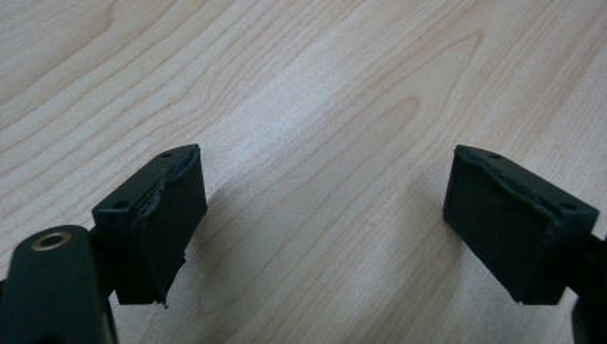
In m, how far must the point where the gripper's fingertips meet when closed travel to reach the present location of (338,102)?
0.030

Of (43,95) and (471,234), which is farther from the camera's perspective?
(43,95)

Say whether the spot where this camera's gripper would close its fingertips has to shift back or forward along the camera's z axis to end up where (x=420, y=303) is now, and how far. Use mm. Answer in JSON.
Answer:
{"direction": "back", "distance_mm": 20}

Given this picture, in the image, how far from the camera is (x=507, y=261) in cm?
7.1

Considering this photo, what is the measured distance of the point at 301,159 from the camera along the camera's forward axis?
0.110 m

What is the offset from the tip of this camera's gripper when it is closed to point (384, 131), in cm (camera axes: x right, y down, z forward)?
(2.0, -1.7, 0.3)

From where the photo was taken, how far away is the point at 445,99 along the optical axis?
12.1 cm

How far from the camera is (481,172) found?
7.7cm

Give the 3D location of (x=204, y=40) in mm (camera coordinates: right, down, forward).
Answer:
(-43, -56, 132)

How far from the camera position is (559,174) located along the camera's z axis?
0.356 feet

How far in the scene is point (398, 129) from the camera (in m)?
0.115

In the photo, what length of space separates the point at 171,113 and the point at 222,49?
1.43 inches

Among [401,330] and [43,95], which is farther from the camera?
[43,95]

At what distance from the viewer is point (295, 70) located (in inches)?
4.94

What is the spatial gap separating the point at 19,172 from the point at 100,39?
6.3 centimetres

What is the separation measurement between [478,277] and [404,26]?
106mm

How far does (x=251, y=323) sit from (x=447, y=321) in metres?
0.056

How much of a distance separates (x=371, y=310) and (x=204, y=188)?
63 mm

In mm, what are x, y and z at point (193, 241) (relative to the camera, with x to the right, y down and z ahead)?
(-35, 22, 98)

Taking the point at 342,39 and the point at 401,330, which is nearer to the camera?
the point at 401,330

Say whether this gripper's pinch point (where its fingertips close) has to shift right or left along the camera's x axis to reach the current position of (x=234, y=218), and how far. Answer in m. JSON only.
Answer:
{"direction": "left", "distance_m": 0.032}

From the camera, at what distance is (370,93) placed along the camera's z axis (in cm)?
12.1

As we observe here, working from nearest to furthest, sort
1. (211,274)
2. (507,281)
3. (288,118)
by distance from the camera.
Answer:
(507,281), (211,274), (288,118)

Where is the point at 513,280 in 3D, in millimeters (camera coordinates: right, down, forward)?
(48, 24, 70)

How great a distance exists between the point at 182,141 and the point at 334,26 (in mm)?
82

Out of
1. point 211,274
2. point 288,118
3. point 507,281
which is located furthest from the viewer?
point 288,118

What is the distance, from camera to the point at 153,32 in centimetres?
13.4
